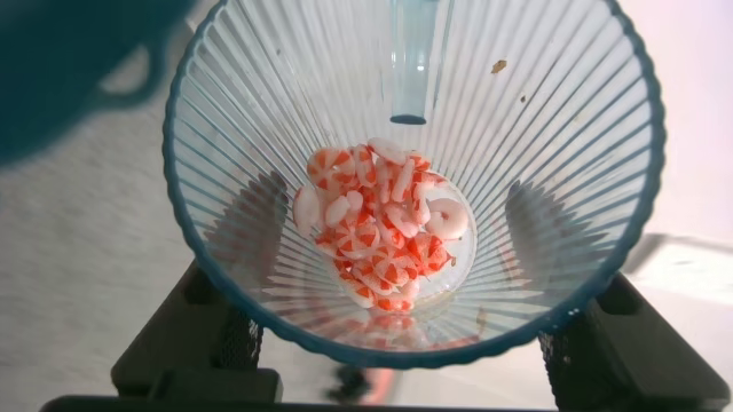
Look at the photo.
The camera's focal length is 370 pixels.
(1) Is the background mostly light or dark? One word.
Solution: Light
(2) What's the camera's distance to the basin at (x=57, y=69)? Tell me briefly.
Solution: Depth: 0.197 meters.
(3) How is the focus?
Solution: Container fairly sharp, background blurry
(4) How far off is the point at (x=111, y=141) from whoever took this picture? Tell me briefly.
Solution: It's 0.259 meters away.
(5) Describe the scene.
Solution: A clear, ribbed container with a bluish rim is seen from above, between dark gripper fingers. Small red-and-white pieces are piled at its bottom. The surroundings are pale and blurry, with a dark teal shape at the upper left.
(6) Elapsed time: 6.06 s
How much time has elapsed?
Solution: The elapsed time is 6.06 s.
